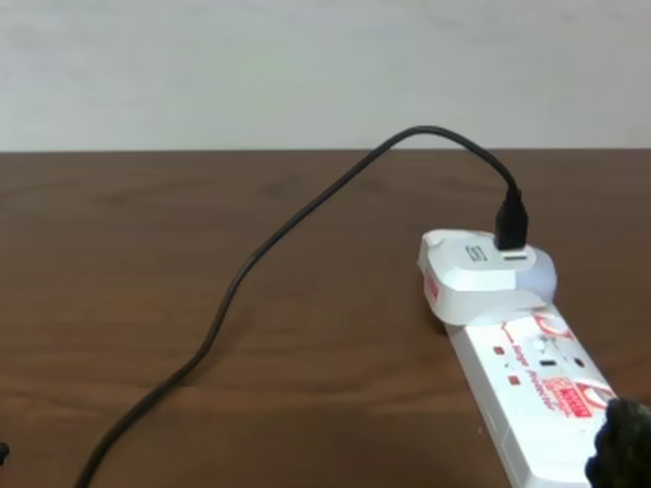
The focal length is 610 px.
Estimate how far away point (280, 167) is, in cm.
58.3
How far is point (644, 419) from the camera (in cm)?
8.0
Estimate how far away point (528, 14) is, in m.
0.564
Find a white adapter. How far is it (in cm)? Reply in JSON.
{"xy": [537, 383], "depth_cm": 30.1}
